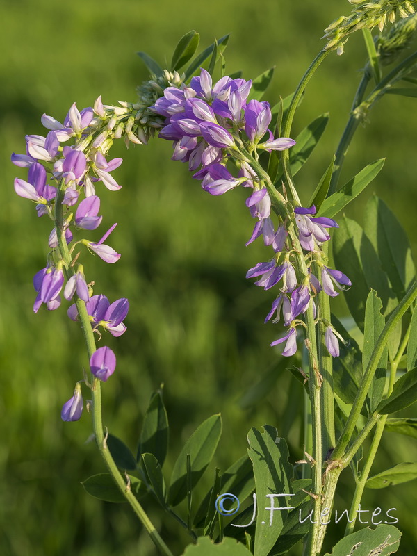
Q1. Tell me the distance between the camera and the flower cluster at (73, 213).
A1. ~28.5 centimeters

Q2. What's the camera depth reading for the green stem at (376, 440)?
A2. ~31.8 centimeters

Q3. I want to know how far the pointed leaflet at (370, 344) is from the camera.
A3. ~30.6 centimeters

Q4. Tell me by how much the surface at (376, 226) is farther from the camera than the drooping flower raceme at (240, 144).
A4. ~10.2 centimeters

Q5. How far away does the surface at (264, 470) sit from the point where this was shot?
A5. ~29.6 centimeters

Q6. How far back from the lens is the purple flower at (105, 313)?
A6. ~28.7 centimeters

Q7. Depth to the surface at (321, 415), please.
A7. ~29.7 centimeters

